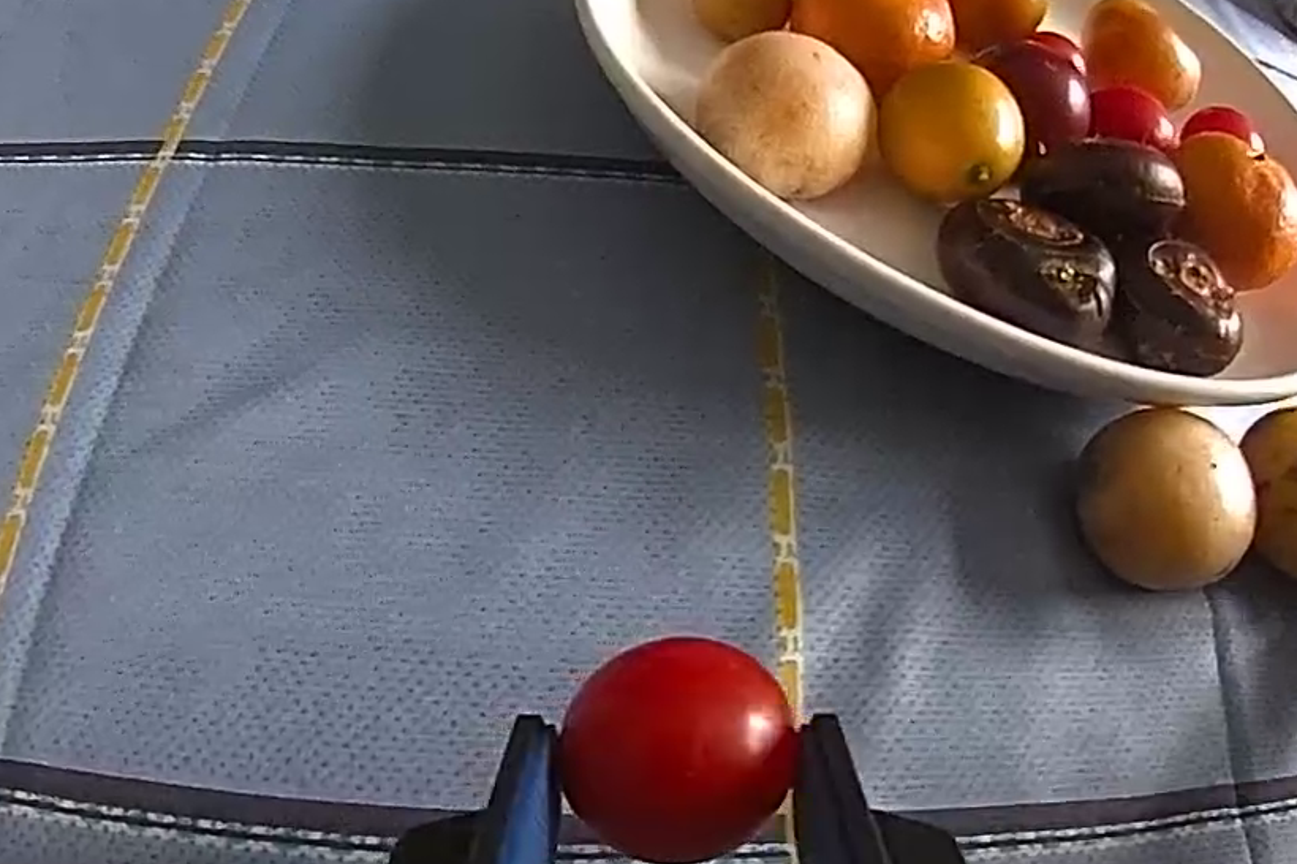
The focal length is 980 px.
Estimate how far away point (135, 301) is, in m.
0.194
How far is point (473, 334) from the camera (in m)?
0.205
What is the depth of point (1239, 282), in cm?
23.1
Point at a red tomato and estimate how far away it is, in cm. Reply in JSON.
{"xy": [680, 750], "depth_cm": 11.0}
